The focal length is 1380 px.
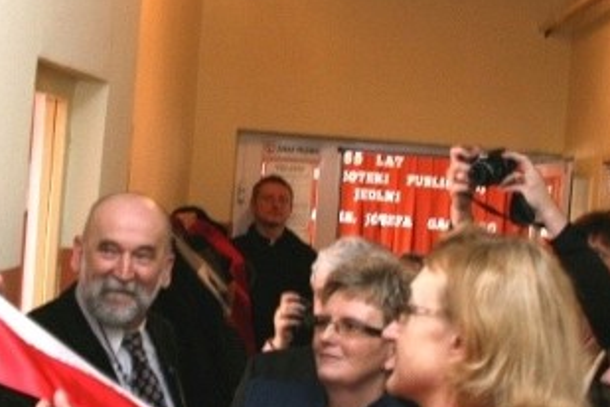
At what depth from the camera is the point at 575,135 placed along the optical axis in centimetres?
766

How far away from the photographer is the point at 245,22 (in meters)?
8.13

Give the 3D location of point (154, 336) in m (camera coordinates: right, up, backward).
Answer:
(-0.32, -0.28, -2.92)

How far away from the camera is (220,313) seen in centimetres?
387

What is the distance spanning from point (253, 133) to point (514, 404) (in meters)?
6.55

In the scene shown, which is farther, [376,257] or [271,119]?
[271,119]

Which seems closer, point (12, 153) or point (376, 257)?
point (376, 257)

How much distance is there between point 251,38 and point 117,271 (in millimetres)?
5508

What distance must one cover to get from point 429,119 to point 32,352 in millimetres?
6072

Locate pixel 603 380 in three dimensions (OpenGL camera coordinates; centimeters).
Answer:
(55, -33, -253)

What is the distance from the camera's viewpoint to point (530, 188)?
327 centimetres

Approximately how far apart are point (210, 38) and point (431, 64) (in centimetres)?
131

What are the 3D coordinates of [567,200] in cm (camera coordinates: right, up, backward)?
(146, 2, -771)

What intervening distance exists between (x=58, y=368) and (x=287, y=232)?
4.29m

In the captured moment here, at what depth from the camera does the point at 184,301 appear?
377 cm

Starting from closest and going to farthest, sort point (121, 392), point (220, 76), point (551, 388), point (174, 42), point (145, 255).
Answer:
1. point (551, 388)
2. point (121, 392)
3. point (145, 255)
4. point (174, 42)
5. point (220, 76)

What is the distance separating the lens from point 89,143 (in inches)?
162

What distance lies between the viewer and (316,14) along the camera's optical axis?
8.11 m

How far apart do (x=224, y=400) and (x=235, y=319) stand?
1.81 metres

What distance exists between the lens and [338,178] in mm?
8290

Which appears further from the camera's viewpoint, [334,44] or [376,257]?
[334,44]

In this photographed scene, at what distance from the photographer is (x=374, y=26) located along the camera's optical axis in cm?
814

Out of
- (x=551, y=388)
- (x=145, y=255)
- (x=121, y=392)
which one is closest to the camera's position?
(x=551, y=388)
